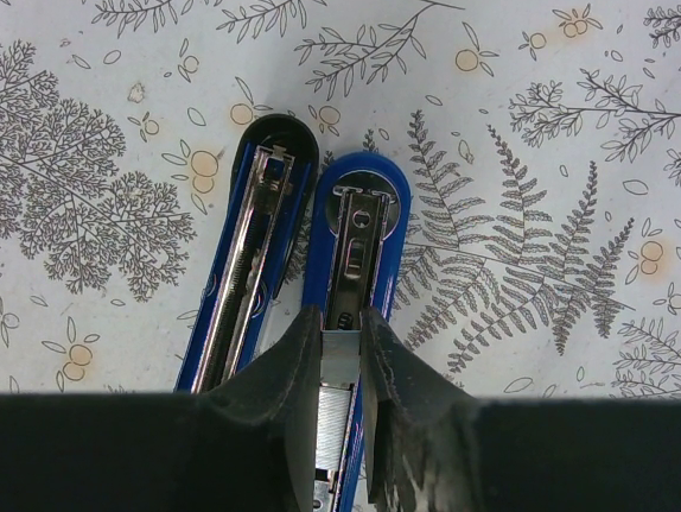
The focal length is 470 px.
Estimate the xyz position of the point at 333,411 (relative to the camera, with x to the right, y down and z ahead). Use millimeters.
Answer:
(-2, 55, 165)

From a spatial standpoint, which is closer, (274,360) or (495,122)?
(274,360)

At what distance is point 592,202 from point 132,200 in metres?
0.182

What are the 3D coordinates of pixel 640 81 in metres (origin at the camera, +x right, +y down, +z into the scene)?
(0.115, -0.067, 0.176)

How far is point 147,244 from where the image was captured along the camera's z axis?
7.33 inches

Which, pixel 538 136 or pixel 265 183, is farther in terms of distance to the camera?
pixel 538 136

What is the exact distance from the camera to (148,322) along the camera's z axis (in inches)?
7.50

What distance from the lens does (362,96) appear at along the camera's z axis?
178 mm

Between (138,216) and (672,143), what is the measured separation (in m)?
0.212

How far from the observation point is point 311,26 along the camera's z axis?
175 millimetres

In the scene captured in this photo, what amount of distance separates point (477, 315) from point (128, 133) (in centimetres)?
15.6

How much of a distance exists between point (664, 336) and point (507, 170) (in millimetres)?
97

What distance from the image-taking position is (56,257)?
187 mm

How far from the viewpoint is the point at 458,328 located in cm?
18.9

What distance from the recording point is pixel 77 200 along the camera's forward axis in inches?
7.25

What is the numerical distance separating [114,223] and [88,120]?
0.041 meters

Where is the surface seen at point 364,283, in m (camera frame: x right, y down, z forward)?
(0.008, 0.009, 0.156)

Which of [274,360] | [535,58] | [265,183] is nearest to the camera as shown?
[274,360]

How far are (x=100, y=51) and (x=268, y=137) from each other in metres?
0.081

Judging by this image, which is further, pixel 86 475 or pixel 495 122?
pixel 495 122

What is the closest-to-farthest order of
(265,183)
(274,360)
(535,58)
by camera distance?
(274,360) → (265,183) → (535,58)

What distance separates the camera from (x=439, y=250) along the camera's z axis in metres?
0.185

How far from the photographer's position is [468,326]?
0.621 feet
